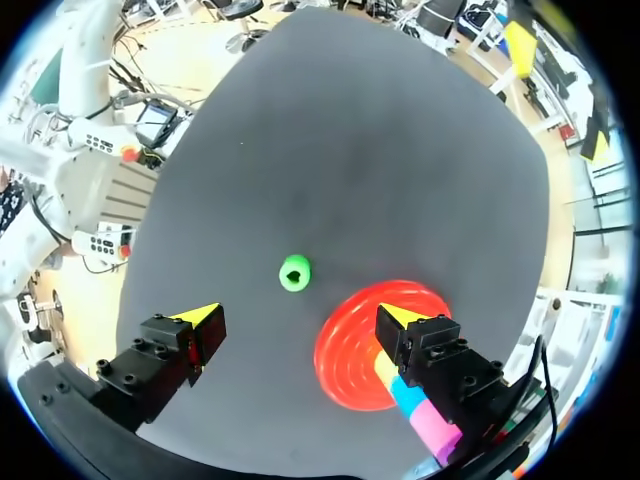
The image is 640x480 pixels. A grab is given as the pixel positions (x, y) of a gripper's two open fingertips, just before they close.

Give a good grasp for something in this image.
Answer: [[274, 260], [318, 282]]

